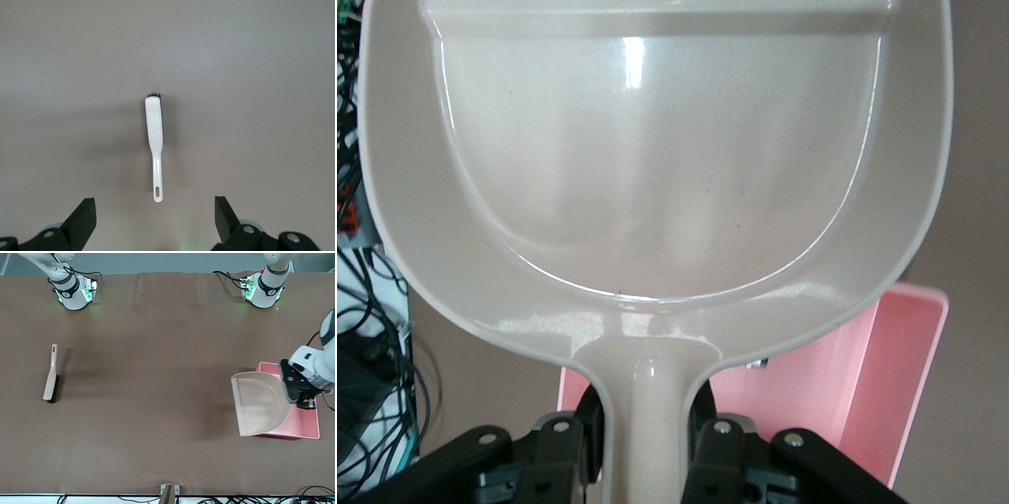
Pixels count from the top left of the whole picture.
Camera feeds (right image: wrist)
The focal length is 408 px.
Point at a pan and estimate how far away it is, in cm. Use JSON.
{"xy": [653, 169], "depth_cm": 19.3}
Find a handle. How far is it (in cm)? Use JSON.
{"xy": [645, 422], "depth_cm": 12.9}
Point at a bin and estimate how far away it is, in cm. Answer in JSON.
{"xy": [863, 387], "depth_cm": 43.2}
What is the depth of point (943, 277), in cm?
42.8
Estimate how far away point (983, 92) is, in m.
0.394
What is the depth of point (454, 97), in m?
0.191
